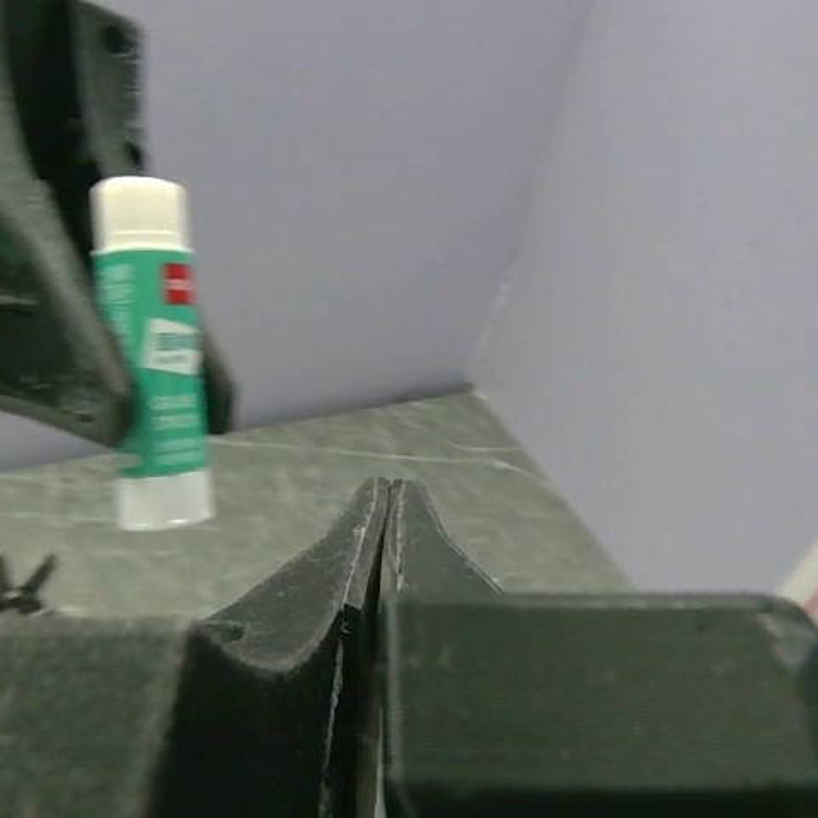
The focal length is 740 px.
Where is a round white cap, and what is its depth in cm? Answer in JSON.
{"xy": [140, 203], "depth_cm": 15.7}
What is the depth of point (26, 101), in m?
0.181
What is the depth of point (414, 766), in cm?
3.0
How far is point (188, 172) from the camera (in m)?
0.665
